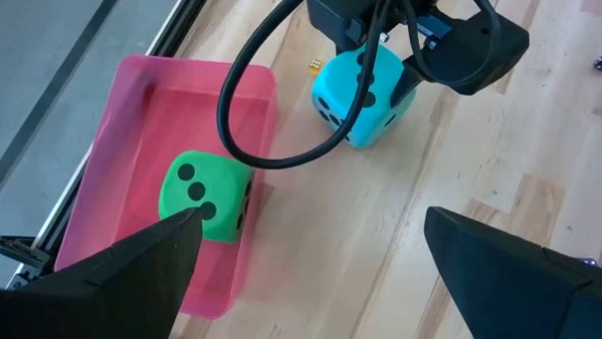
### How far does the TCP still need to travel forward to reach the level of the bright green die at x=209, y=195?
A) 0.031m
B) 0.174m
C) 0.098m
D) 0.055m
B

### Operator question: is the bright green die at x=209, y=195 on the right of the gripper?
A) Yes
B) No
B

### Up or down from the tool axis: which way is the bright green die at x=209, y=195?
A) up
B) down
B

